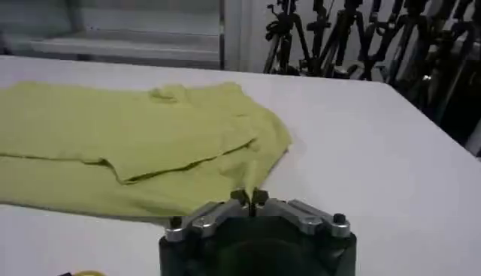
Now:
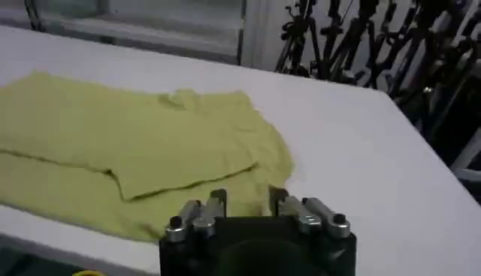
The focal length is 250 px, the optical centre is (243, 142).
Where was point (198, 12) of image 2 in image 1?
[177, 21]
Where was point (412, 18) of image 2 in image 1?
[401, 4]
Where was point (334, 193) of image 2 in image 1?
[350, 221]
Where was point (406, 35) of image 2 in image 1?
[396, 24]
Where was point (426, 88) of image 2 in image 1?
[425, 77]
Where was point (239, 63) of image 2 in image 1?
[223, 68]
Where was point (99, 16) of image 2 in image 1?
[73, 34]
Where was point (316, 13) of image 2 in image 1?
[300, 9]
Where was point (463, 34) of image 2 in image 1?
[455, 17]
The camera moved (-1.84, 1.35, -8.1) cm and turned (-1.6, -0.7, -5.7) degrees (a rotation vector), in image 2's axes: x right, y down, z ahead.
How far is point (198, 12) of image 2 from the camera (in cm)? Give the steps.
Match in image 1: (177, 21)
Lens distortion: small
Corrected for the turn = (177, 21) rotated by (1.6, 0.7, 5.7) degrees = (192, 7)
Parallax in x = 192 - 198 = -6 px, too small to triangulate
Estimated depth ≈ 141.7 cm
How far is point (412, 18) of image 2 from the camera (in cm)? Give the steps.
Match in image 1: (401, 4)
Lens distortion: small
Corrected for the turn = (401, 4) rotated by (1.6, 0.7, 5.7) degrees = (421, 11)
Parallax in x = 421 - 412 = 9 px, too small to triangulate
Estimated depth ≈ 121.1 cm
